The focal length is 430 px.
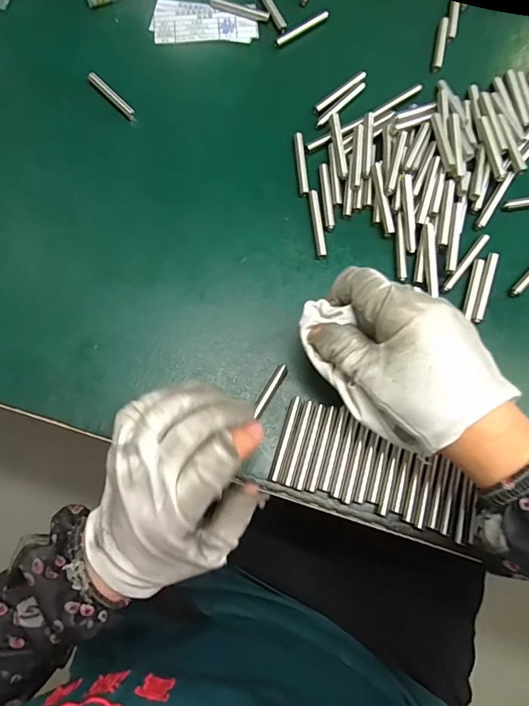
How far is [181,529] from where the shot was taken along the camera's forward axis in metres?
0.225

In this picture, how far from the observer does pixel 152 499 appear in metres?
0.226

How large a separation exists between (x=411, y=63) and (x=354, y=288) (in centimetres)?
27.7

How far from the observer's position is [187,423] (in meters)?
0.232

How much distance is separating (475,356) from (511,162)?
218 mm

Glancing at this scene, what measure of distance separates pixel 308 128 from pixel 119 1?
231mm

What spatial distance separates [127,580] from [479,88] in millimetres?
466

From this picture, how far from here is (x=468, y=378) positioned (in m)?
0.216

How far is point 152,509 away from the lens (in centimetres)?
22.5

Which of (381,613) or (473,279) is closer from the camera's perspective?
(473,279)

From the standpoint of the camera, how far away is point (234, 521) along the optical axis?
246mm

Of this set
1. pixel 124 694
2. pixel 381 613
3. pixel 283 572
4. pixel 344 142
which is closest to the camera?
pixel 124 694

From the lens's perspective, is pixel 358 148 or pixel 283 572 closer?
pixel 358 148

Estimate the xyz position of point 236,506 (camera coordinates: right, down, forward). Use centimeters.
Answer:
(-1.6, 8.9, 24.6)

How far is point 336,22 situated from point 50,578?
0.496m

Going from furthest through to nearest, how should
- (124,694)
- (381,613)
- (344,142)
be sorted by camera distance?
(381,613), (344,142), (124,694)

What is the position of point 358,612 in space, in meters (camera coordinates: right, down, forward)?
(0.103, 0.286, 0.473)

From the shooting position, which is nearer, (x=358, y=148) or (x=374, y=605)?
(x=358, y=148)

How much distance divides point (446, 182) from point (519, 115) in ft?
0.343

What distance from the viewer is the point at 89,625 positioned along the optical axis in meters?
0.247

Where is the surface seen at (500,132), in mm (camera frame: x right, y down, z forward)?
(191, -179, 353)

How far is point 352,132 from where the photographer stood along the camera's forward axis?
1.162 ft

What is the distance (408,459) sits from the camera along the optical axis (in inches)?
11.16
